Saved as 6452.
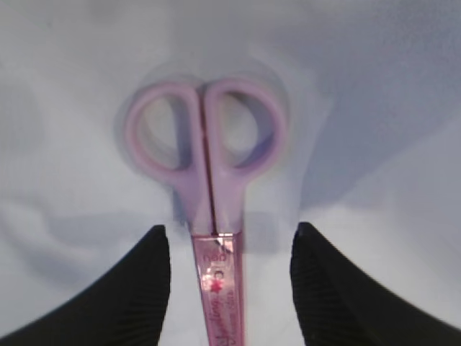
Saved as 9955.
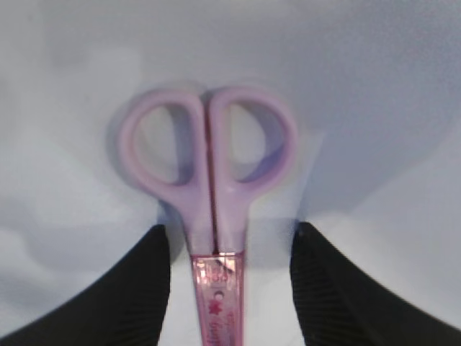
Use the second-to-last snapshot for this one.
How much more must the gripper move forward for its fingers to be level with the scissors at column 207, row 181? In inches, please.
0.3in.
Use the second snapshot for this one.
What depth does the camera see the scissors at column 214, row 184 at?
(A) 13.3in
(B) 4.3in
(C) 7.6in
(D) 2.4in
B
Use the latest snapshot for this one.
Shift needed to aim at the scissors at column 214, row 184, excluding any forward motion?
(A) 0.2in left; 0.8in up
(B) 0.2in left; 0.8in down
A
